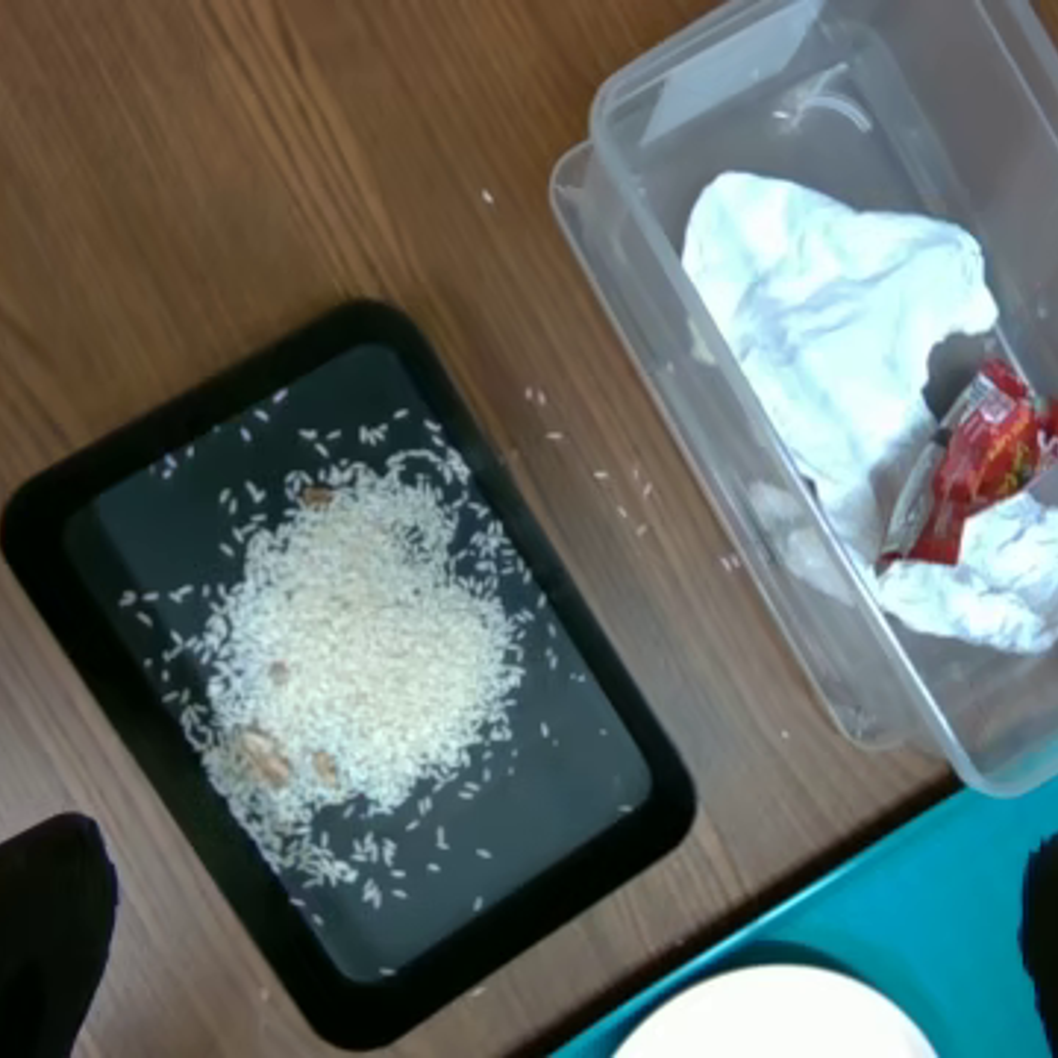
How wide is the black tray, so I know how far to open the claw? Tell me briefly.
Something like 19.9 centimetres.
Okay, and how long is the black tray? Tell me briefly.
close to 28.8 centimetres
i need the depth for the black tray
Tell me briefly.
About 44.0 centimetres.
